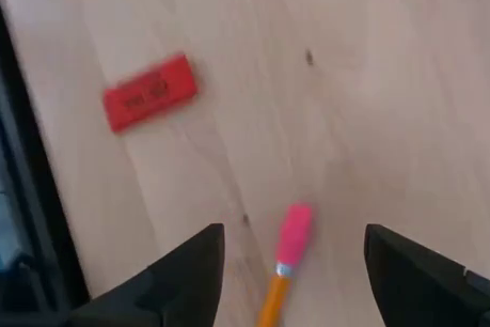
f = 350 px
[request] Would the red eraser at (142, 96) go between two walls 3.4 cm apart?
[reply] yes
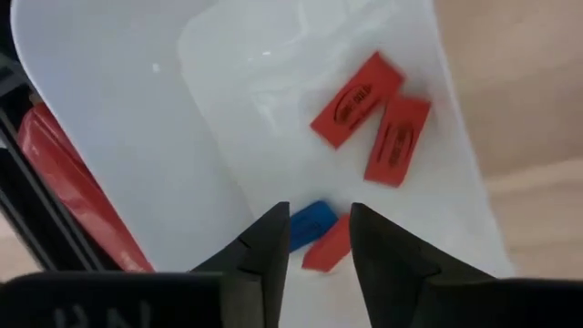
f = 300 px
[request] Would the small red eraser at (407, 109) go between two walls 4 cm apart?
[reply] yes
